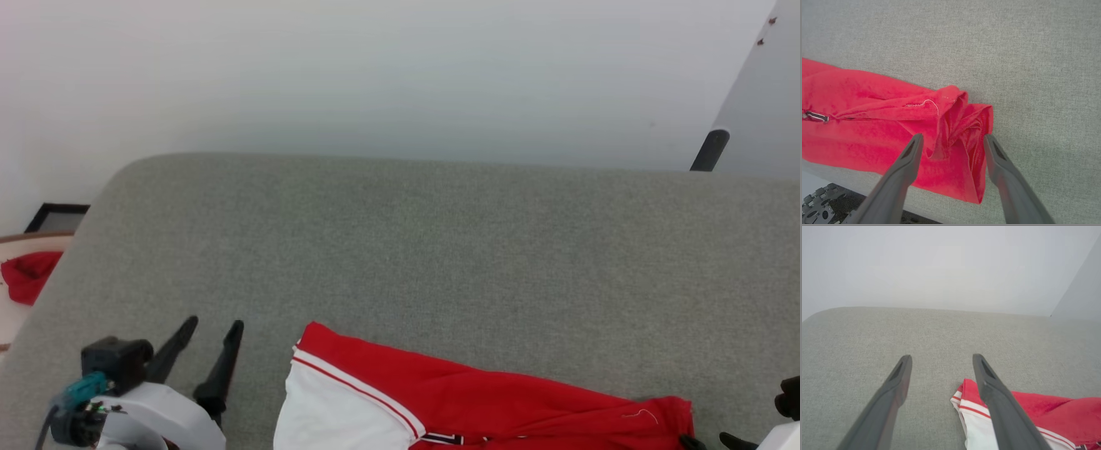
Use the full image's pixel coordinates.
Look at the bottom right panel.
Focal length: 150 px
Question: What depth would a depth sensor at the camera report for the point at (953, 435) in centimeters? Just the number.
Answer: 21

Question: At what distance from the camera does the garment at (1057, 412) appear in centimeters? Just the number.
Answer: 24

Question: I'd like the distance from the camera to the point at (929, 245). Give it in centimeters. Just the number.
Answer: 51

